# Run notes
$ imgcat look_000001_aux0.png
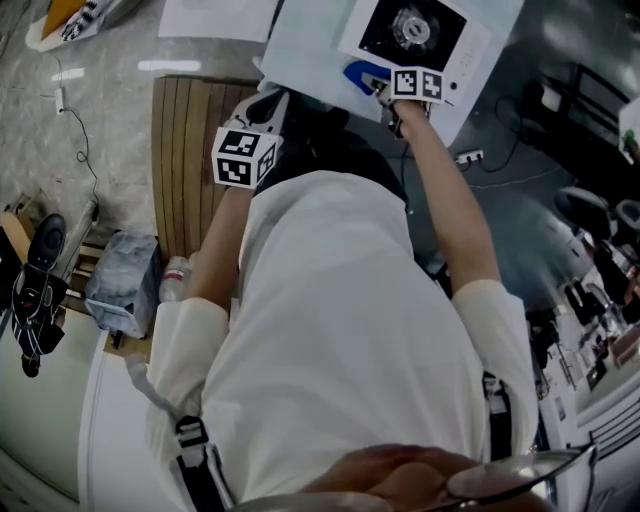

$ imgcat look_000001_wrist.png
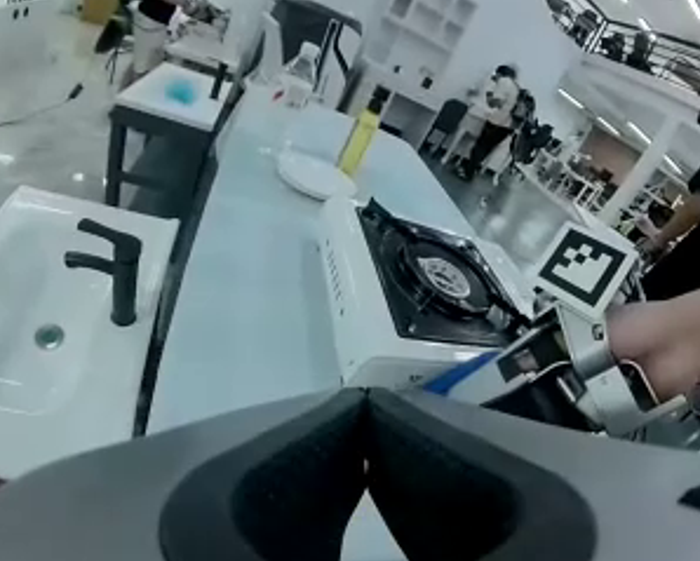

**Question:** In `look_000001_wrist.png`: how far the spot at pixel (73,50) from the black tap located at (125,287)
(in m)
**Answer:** 4.68 meters

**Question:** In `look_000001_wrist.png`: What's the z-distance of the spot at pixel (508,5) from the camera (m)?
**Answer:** 3.10 meters

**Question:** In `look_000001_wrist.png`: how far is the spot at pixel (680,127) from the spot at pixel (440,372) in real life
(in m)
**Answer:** 6.41 meters

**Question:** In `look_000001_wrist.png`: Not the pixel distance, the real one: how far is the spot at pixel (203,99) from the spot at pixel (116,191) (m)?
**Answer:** 0.58 meters

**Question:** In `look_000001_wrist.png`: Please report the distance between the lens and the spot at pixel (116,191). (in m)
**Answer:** 1.36 meters

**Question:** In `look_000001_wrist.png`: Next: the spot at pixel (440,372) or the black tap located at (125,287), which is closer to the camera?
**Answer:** the spot at pixel (440,372)

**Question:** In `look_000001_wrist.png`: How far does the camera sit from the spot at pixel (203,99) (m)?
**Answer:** 1.42 meters

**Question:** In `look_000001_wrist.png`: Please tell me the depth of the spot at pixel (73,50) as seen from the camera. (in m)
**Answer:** 2.99 meters

